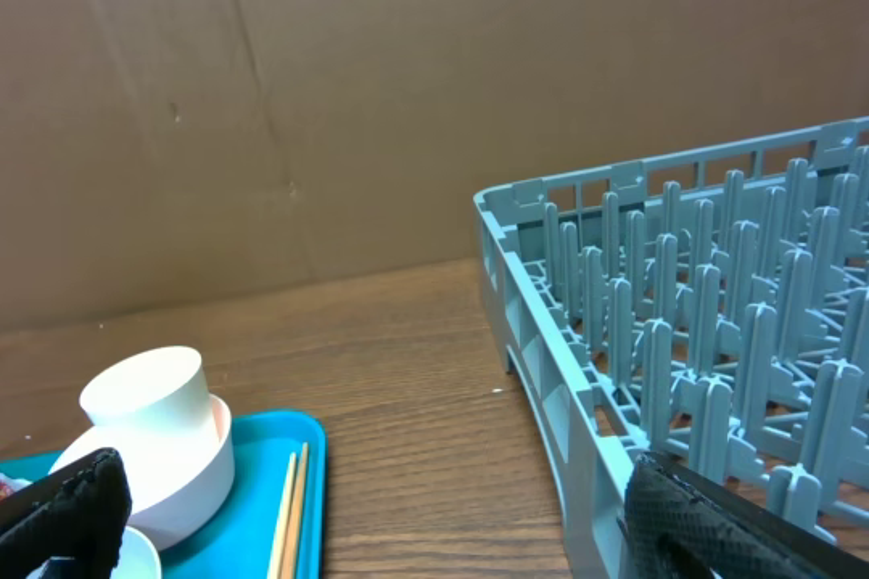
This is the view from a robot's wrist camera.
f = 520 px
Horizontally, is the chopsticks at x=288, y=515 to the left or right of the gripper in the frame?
left
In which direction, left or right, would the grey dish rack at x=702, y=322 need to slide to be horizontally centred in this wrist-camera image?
left
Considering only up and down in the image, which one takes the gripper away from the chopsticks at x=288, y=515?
up
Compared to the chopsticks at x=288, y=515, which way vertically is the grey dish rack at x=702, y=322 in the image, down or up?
up
